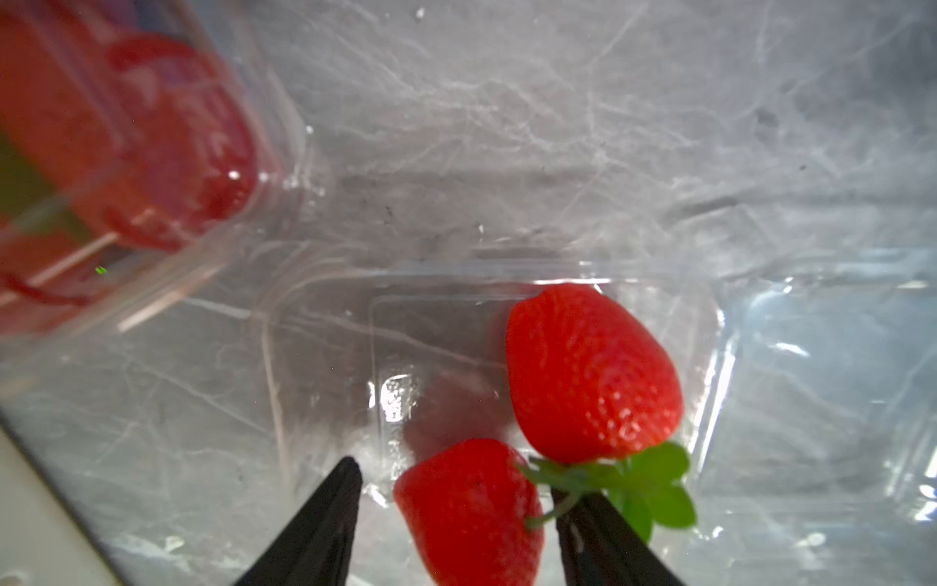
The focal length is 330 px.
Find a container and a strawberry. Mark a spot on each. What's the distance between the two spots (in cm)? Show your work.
Container: pixel (798, 345), depth: about 10.9 cm
Strawberry: pixel (466, 497), depth: about 9.1 cm
Offset across the image: about 11.7 cm
Depth offset = 10.9 - 9.1 = 1.8 cm
Distance = sqrt(offset across the image^2 + depth offset^2) = sqrt(11.7^2 + 1.8^2) = 11.8 cm
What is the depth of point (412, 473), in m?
0.11
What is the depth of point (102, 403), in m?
0.10
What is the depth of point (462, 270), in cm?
9.8
